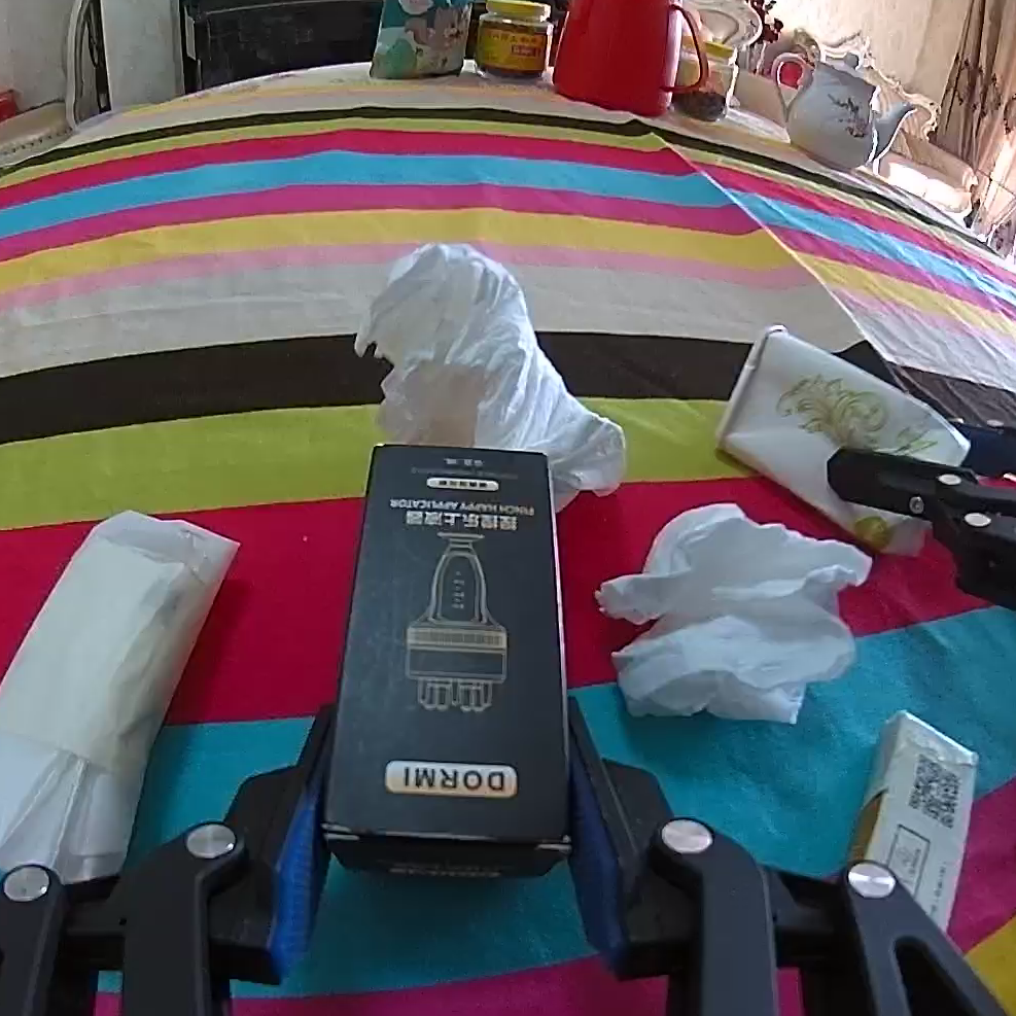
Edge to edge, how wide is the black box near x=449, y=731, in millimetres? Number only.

37

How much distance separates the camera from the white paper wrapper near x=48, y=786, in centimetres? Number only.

9.9

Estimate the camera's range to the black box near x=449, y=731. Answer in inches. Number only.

3.9

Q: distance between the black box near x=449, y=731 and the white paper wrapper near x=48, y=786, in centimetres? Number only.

7.8

